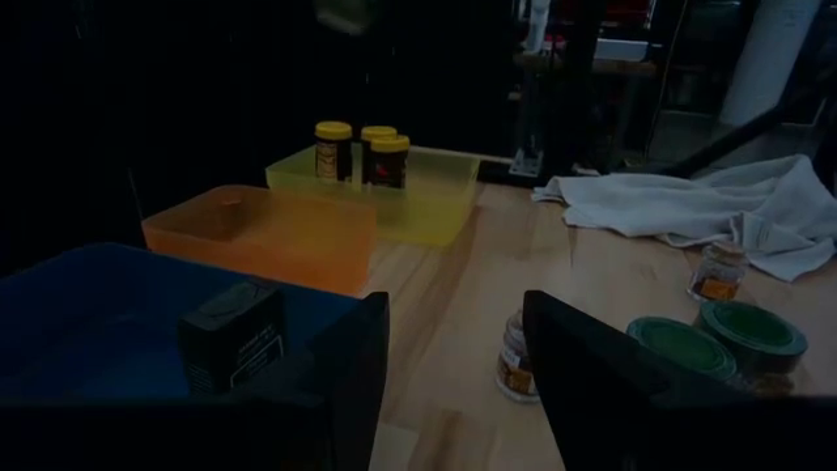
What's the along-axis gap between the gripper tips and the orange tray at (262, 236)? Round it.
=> 15 in
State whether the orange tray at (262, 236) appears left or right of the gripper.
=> left
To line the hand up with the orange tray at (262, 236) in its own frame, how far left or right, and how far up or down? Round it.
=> 8 in left, 4 in down
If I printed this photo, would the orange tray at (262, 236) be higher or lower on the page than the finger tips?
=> higher
